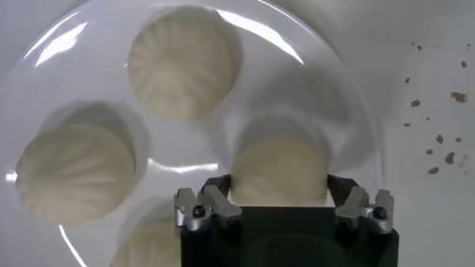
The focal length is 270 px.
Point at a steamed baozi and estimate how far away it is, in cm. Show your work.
Pixel: (76, 165)
Edge pixels: (59, 128), (90, 219)
Apparent span = √((90 − 59)² + (219 − 128)²) = 96 px
Real span ≈ 7.4 cm
Distance = focal length × real span / apparent span = 270 × 7.4 / 96 = 20.8 cm
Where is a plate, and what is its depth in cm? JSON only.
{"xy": [65, 85], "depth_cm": 22.1}
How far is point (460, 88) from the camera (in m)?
0.24
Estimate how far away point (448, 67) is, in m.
0.24
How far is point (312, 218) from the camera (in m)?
0.15
